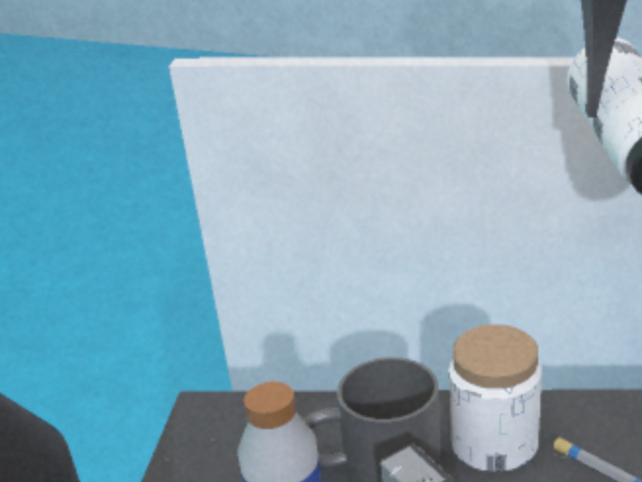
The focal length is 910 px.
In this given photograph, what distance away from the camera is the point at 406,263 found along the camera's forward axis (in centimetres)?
89.5

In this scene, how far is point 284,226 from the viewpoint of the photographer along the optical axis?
2.934 feet

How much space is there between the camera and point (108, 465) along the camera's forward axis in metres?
1.815

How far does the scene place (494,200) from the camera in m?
0.846
